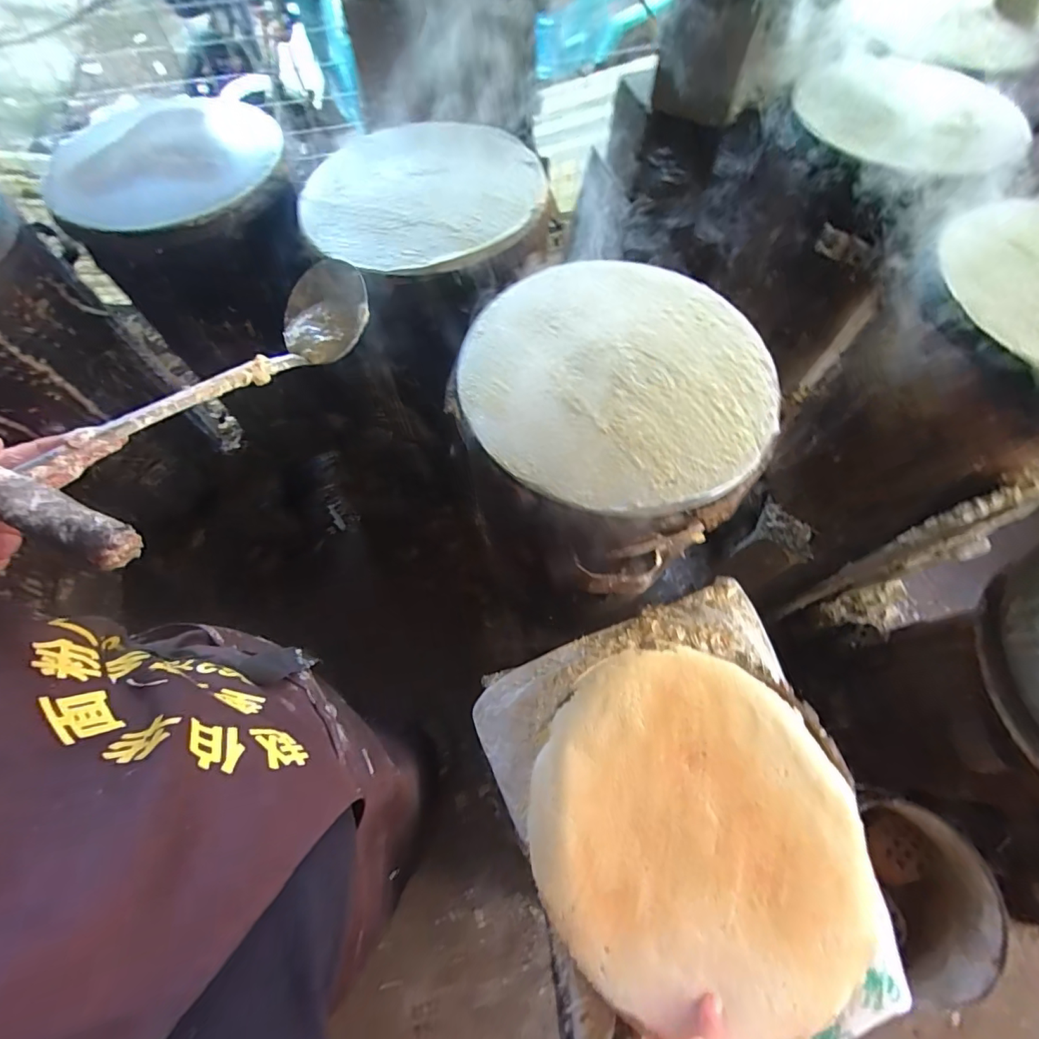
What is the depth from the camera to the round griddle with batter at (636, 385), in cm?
56.9
